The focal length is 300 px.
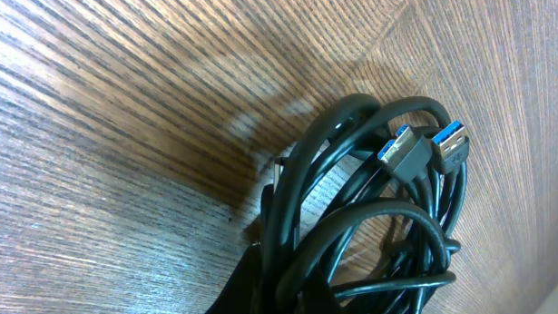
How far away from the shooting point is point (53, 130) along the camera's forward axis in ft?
0.230

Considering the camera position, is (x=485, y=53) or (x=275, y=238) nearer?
(x=275, y=238)

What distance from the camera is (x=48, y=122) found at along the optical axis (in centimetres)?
6.9

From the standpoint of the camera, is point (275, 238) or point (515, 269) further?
point (515, 269)

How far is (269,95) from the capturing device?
3.77 inches

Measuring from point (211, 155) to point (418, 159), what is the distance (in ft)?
0.240

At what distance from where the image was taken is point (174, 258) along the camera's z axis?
0.103 metres

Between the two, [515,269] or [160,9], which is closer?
[160,9]

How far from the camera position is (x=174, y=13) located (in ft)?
0.239

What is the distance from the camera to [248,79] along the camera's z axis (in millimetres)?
90

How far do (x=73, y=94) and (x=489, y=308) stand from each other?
53.9 centimetres

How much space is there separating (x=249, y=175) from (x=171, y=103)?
0.122 ft

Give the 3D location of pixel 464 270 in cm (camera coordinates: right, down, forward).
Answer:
(17.8, 11.0, 28.0)

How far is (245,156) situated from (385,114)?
5.0 centimetres

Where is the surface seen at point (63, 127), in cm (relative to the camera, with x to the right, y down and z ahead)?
(-5.2, -0.7, 7.1)

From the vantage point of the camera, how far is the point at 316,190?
123 millimetres

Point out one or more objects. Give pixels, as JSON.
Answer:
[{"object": "cables", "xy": [369, 221]}]

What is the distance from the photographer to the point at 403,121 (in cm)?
13.6
